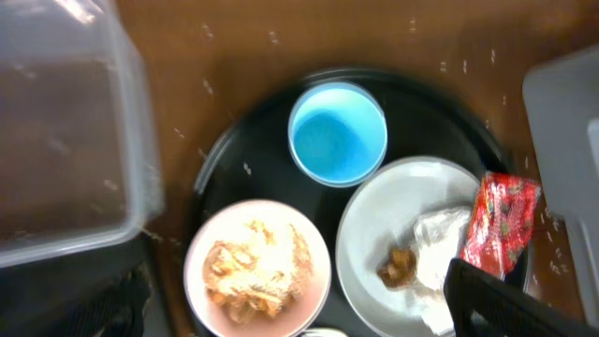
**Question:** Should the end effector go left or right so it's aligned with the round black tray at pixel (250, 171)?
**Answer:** left

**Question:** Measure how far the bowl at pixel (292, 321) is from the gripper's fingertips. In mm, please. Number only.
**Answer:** 202

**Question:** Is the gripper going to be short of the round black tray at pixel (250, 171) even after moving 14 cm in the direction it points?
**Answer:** yes

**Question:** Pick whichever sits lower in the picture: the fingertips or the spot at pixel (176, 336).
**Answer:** the spot at pixel (176, 336)

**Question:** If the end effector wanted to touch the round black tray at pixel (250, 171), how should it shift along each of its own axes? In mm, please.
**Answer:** left by 50, then down by 65, then forward by 205

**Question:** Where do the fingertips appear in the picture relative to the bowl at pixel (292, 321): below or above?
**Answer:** above

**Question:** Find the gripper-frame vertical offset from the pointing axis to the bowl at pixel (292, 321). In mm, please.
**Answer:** down by 168

